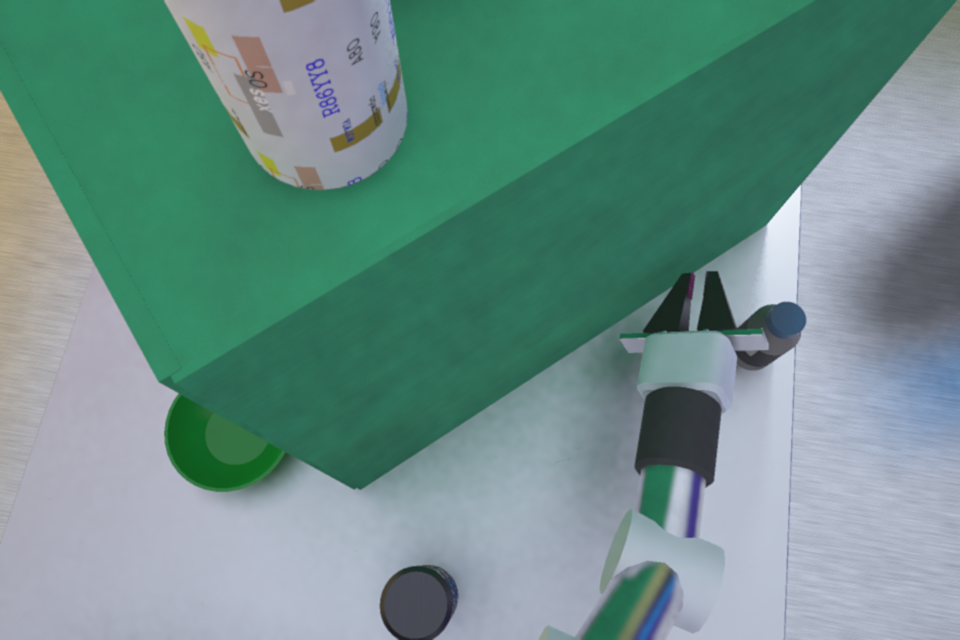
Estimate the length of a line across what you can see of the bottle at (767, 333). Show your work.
Physical size: about 4.4 cm
Opposite edges: (754, 313), (782, 355)
Size in the image = sqrt((782 - 754)^2 + (355 - 313)^2) = 50 px
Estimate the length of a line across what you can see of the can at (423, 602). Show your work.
Physical size: about 5.5 cm
Opposite edges: (380, 602), (457, 602)
Size in the image = 457 - 380 = 77 px
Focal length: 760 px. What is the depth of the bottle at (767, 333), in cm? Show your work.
Depth = focal length * physical size / size in the image = 760 * 4.4 / 50 = 66.9 cm
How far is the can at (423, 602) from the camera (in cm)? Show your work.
Depth = focal length * physical size / size in the image = 760 * 5.5 / 77 = 54.3 cm
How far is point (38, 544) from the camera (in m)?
0.688
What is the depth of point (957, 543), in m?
1.510
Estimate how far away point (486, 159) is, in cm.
30.6
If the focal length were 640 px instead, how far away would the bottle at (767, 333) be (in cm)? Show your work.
Depth = focal length * physical size / size in the image = 640 * 4.4 / 50 = 56.3 cm
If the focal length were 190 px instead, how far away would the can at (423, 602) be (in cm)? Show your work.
Depth = focal length * physical size / size in the image = 190 * 5.5 / 77 = 13.6 cm
